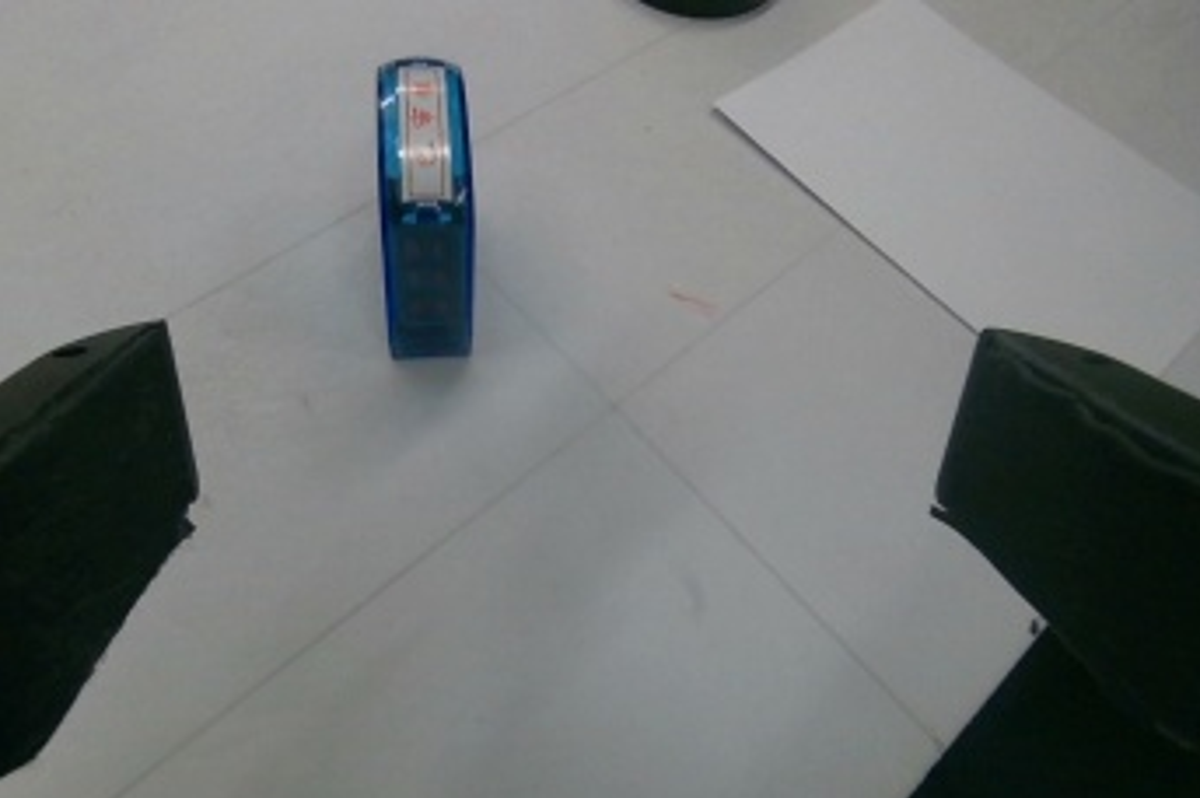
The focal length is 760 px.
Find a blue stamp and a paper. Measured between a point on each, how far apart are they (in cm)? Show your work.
Blue stamp: pixel (421, 211), depth ≈ 15.4 cm
Paper: pixel (998, 173), depth ≈ 24.2 cm
Gap across the image ≈ 17.8 cm
Depth gap = 24.2 - 15.4 = 8.8 cm
Straight-line distance = sqrt(gap across the image^2 + depth gap^2) = sqrt(17.8^2 + 8.8^2) = 19.9 cm
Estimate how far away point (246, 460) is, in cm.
18.1
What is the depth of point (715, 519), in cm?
18.4
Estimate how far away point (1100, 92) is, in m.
0.26
